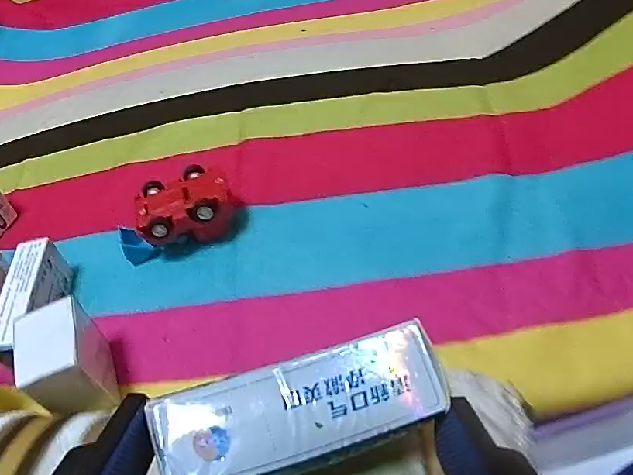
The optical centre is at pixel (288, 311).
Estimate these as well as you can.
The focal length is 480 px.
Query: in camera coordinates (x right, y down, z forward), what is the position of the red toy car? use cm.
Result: -5.1, -3.5, 23.9
